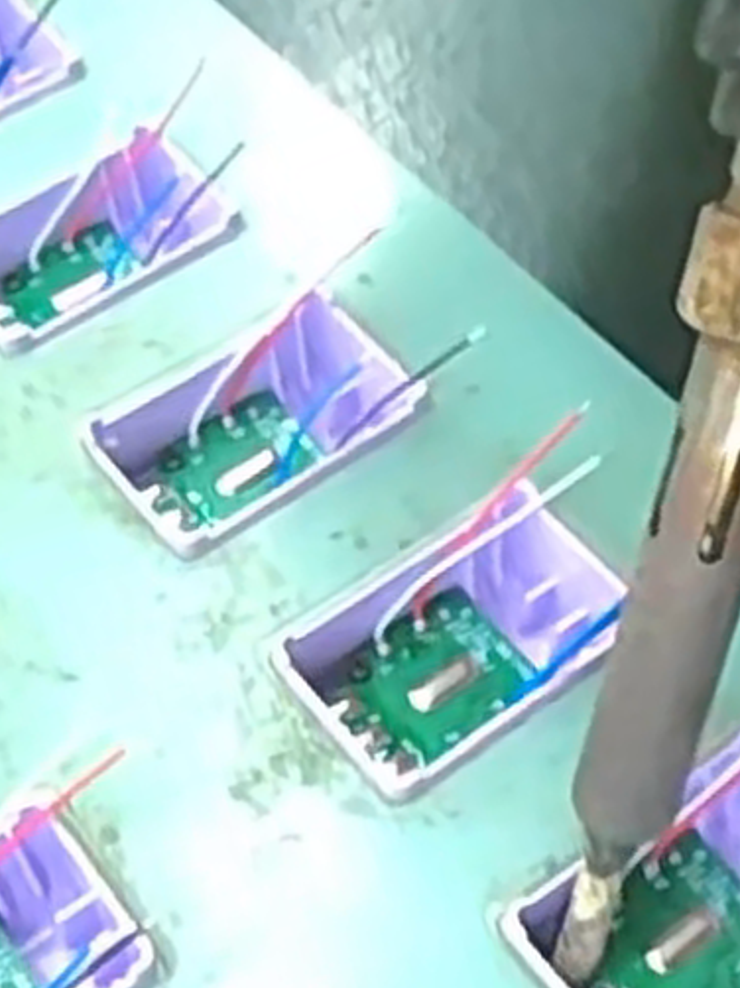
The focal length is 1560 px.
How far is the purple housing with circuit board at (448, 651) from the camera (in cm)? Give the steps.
Edge pixels: (280, 679), (598, 462)
True size ≈ 3.7 cm
Apparent size = √((598 − 280)² + (679 − 462)²) = 385 px
Distance = focal length × true size / apparent size = 1560 × 3.7 / 385 = 15.0 cm
